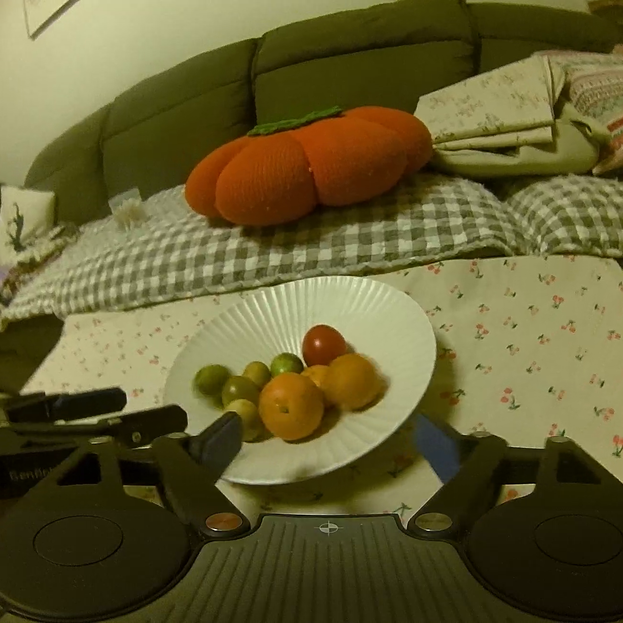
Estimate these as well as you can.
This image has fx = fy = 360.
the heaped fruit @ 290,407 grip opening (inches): 1.6
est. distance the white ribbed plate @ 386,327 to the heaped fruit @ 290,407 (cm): 10.9
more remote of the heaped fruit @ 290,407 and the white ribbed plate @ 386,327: white ribbed plate
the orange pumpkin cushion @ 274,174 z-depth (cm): 37.2
